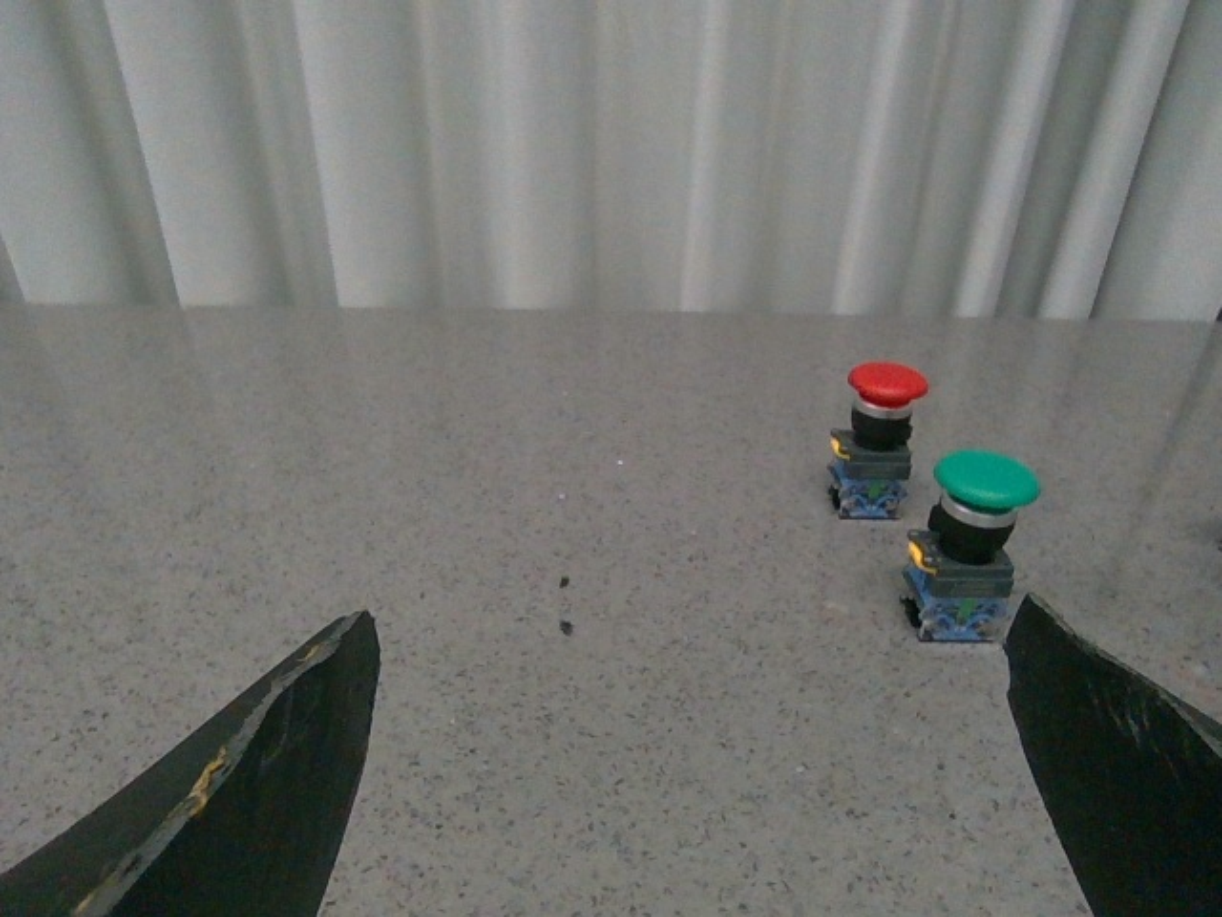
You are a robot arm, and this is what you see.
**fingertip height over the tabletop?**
About 15.1 cm

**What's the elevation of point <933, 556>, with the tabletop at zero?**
About 3.9 cm

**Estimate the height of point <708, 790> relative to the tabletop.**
About 0.0 cm

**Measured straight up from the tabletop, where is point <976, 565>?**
About 3.7 cm

